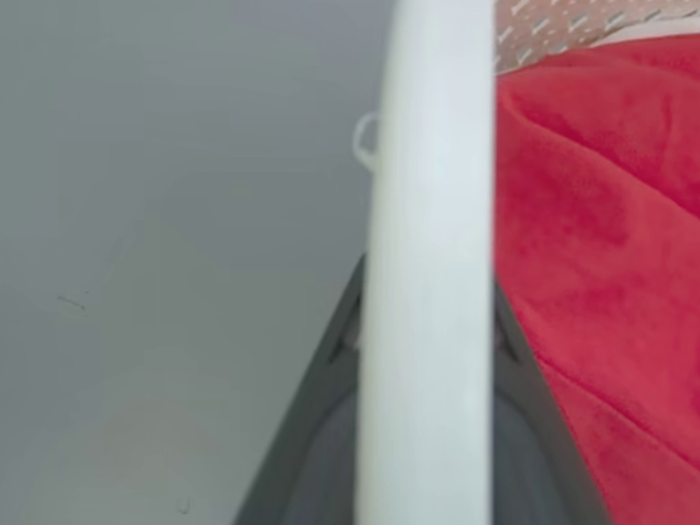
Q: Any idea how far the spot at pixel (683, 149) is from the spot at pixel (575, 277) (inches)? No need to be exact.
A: 2 inches
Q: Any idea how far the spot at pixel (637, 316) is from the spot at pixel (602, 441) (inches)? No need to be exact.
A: 1 inch
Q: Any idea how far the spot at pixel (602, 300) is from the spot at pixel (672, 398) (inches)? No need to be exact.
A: 1 inch
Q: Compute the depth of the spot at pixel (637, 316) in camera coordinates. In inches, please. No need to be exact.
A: 5 inches
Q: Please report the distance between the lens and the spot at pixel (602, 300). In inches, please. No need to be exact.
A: 5 inches
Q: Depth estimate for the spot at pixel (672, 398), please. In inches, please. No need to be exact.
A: 5 inches
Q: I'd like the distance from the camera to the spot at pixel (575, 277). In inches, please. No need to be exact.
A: 5 inches
